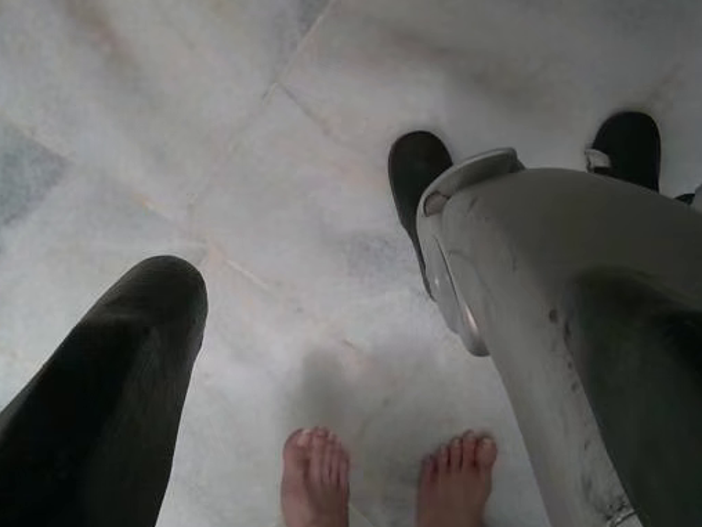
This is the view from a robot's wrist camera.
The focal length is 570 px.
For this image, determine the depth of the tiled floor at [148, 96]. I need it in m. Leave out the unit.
0.571
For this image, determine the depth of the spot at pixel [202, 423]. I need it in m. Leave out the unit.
0.670
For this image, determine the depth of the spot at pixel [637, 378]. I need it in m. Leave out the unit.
0.078
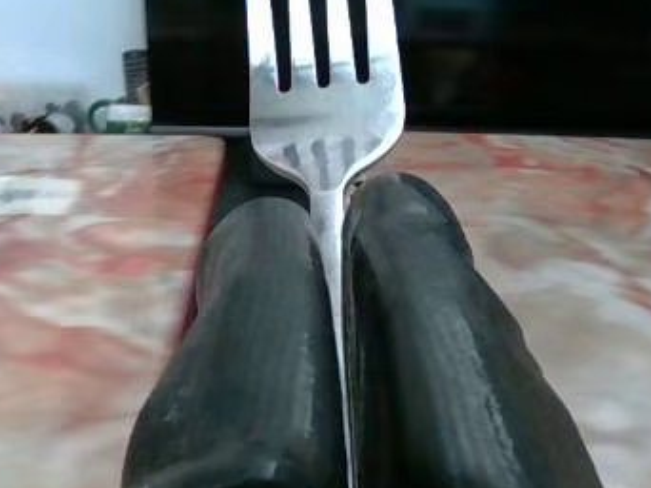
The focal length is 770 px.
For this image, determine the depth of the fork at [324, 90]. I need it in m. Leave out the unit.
0.120
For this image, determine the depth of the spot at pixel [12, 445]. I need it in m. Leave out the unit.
0.338
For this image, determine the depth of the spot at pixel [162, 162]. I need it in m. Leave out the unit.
0.748
